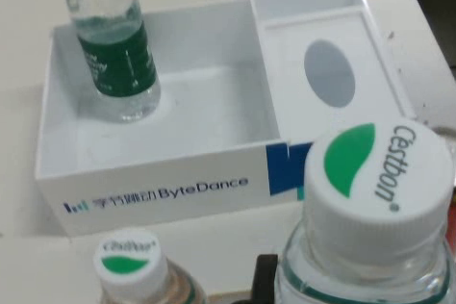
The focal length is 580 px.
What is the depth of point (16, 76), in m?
0.638
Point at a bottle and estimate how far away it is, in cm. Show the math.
Location: (104, 10)
Edge pixels: (85, 56), (146, 37)
Span in pixels = sqrt((146 - 85)**2 + (56 - 37)**2) = 64 px
Actual span ~ 5.7 cm
Depth = focal length * actual span / span in pixels = 580 * 5.7 / 64 = 51.7 cm
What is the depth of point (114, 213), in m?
0.486
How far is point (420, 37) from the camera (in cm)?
63.5
